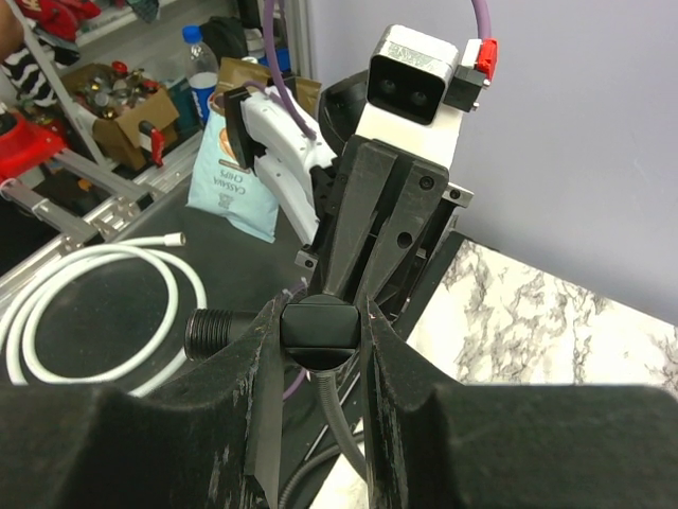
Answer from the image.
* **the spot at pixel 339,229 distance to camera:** 224 millimeters
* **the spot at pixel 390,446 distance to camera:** 60 millimeters
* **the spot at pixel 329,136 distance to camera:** 324 millimeters
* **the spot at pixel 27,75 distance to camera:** 1605 millimeters
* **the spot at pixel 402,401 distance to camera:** 62 millimeters
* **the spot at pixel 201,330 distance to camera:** 151 millimeters
